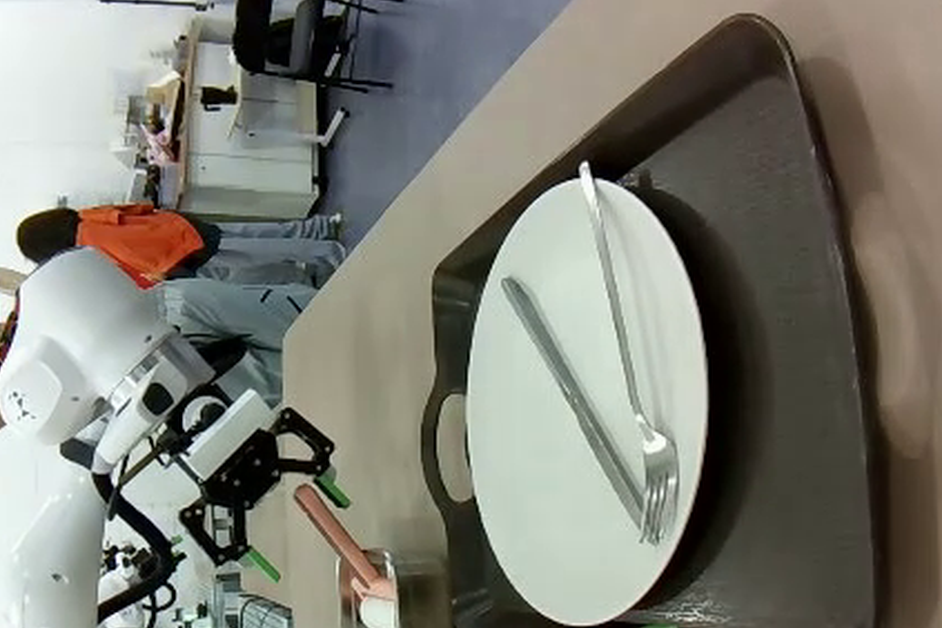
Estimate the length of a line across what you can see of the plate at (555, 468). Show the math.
Actual size ≈ 23.3 cm
Opposite edges: (586, 214), (586, 624)
Apparent size = 624 - 214 = 410 px
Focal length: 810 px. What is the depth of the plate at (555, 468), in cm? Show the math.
Distance = focal length × actual size / apparent size = 810 × 23.3 / 410 = 46.0 cm
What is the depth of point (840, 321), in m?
0.290
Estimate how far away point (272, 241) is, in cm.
401.3
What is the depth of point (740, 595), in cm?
35.7
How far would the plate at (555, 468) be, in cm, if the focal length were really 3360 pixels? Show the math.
Distance = focal length × actual size / apparent size = 3360 × 23.3 / 410 = 190.9 cm
